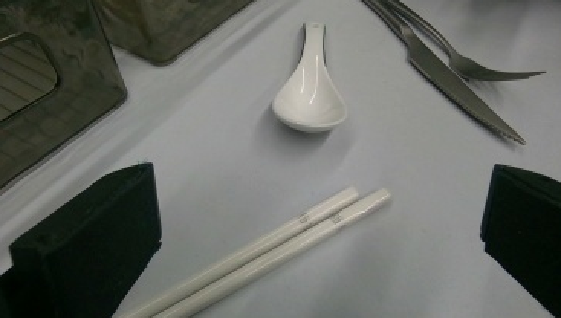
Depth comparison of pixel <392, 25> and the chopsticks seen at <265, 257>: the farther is pixel <392, 25>.
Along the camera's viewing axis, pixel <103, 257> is 6.7 cm out.
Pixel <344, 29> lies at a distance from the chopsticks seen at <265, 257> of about 19.9 cm.
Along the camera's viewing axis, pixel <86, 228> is 6.2 cm out.
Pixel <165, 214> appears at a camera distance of 16.5 cm.
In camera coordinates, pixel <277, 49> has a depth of 24.8 cm.
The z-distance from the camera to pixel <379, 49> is 25.4 cm.
